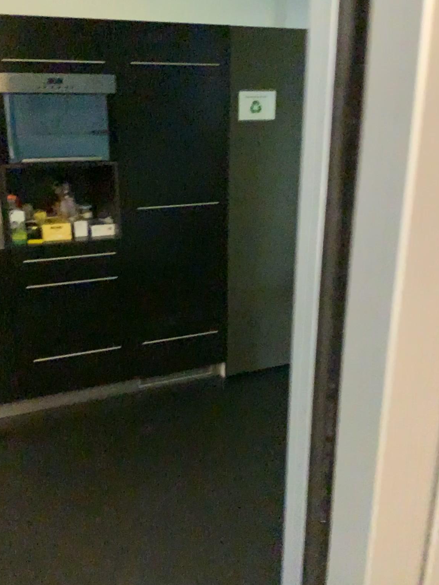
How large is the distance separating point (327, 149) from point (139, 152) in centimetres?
273

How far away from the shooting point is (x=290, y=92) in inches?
129

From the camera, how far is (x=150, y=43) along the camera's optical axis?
9.40 feet

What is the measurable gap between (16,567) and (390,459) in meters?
2.05

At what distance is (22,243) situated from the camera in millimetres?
2893

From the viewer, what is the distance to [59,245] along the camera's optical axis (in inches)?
116

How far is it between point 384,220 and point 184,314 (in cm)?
300

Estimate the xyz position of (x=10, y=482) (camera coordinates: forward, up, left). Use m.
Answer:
(2.54, -0.81, 0.89)

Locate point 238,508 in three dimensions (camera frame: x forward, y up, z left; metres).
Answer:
(2.40, -0.86, -0.08)

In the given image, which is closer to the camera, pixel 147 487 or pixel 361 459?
pixel 361 459

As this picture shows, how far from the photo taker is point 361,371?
0.39 m

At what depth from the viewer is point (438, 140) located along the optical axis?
0.33 metres

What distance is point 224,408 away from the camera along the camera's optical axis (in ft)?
10.6

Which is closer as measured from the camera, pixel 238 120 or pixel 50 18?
pixel 50 18

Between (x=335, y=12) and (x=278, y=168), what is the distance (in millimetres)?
3070

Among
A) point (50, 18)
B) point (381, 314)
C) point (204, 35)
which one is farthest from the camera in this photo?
point (204, 35)

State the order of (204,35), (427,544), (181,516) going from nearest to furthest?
(427,544), (181,516), (204,35)

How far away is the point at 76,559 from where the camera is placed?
2.11 metres

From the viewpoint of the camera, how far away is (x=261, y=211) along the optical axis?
3.38 m

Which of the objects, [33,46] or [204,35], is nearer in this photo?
[33,46]

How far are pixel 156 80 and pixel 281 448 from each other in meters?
1.83

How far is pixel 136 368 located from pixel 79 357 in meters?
0.33

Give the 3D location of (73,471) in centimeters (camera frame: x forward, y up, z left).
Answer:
(264, -79, 64)
